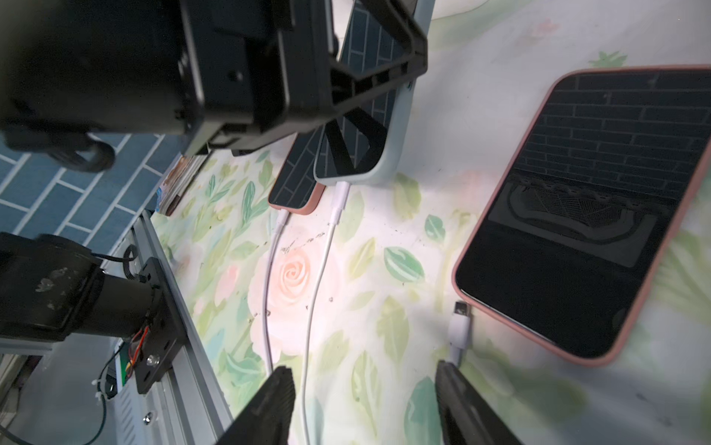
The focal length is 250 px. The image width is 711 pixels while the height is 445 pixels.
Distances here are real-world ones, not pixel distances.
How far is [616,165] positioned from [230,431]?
193 mm

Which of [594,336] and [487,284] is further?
[487,284]

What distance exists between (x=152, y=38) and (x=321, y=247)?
0.170m

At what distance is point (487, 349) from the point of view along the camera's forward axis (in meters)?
0.130

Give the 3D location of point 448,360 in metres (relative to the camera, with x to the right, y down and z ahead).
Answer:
(0.052, 0.071, 0.137)

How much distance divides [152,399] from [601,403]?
365 mm

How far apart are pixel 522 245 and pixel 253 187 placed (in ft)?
0.994

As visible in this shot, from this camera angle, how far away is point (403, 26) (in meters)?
0.102

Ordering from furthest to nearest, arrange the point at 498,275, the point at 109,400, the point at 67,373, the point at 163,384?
1. the point at 67,373
2. the point at 109,400
3. the point at 163,384
4. the point at 498,275

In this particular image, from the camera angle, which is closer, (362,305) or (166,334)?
(362,305)

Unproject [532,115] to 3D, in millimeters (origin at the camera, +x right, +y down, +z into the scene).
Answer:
(120, -67, 172)

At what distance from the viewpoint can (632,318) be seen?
104 mm

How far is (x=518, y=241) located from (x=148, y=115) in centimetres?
16.8

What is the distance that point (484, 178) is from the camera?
6.70 inches

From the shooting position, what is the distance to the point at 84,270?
0.847 ft

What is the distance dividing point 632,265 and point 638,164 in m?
0.049

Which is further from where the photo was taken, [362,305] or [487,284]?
[362,305]

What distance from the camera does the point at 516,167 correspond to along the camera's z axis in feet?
0.502

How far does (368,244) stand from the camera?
197 mm

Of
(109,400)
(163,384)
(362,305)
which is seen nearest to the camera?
(362,305)

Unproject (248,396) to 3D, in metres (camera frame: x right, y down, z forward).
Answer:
(-0.086, 0.130, 0.198)

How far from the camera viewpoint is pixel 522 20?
0.210 m

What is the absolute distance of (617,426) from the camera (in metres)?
0.097
